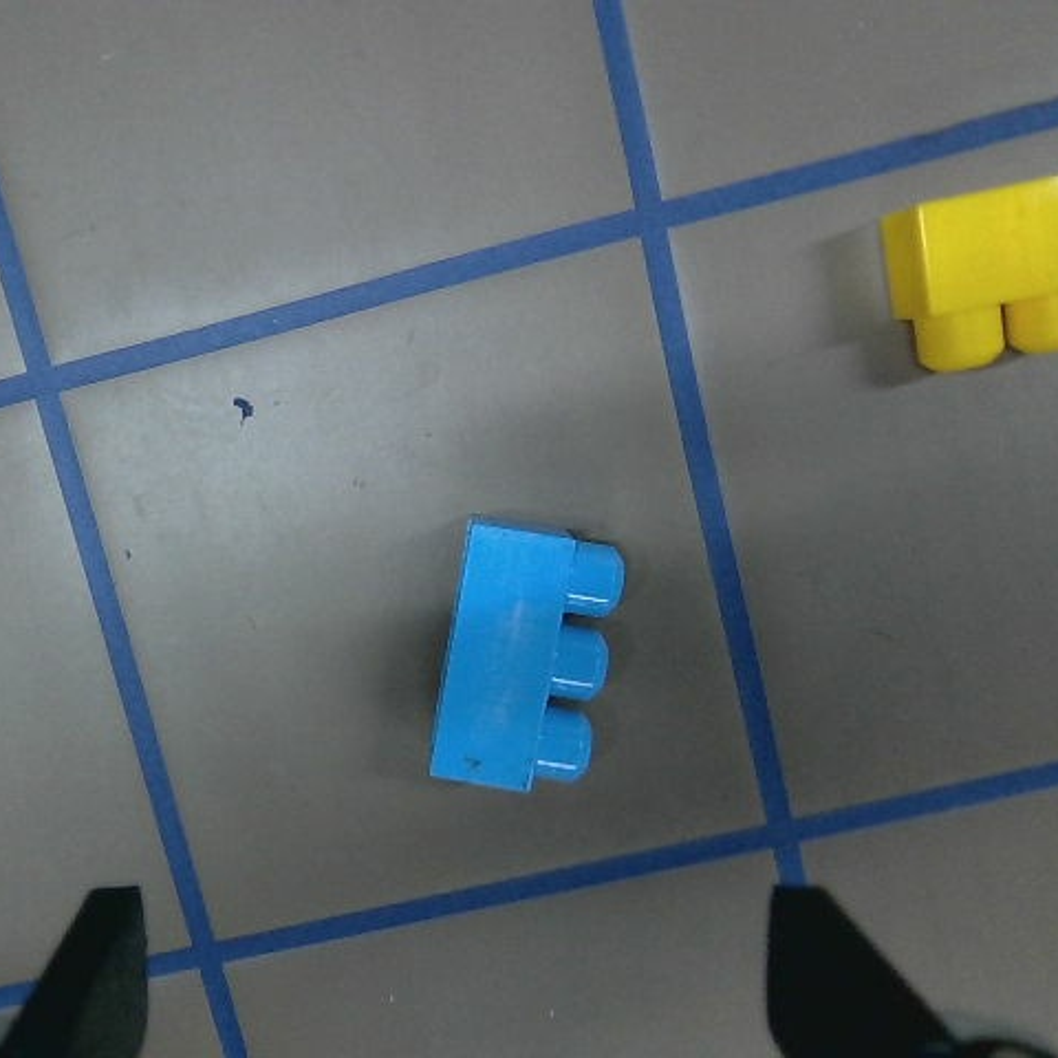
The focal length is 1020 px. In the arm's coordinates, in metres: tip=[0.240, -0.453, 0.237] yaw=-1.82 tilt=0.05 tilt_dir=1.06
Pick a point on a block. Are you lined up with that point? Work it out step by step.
Block: pixel (519, 655)
Where the gripper would land: (449, 632)
Error right in the picture ≈ 0.025 m
Error up in the picture ≈ -0.009 m
Picture right, in the arm's axes = (cos(yaw), sin(yaw)) = (cos(-1.82), sin(-1.82)) = (-0.247, -0.969)
Picture up, in the arm's axes = (-sin(yaw), cos(yaw)) = (0.969, -0.247)
Move = error right × picture right + error up × picture up = 0.025 × (-0.247, -0.969) + (-0.009) × (0.969, -0.247) = (-0.015, -0.022) m
New position = tip + move = (0.240, -0.453) + (-0.015, -0.022) = (0.225, -0.475) m
Distance to move = √((-0.015)² + (-0.022)²) = 0.027 m
Lined up (within 0.02 m)? 0.027 ≥ 0.02, so no
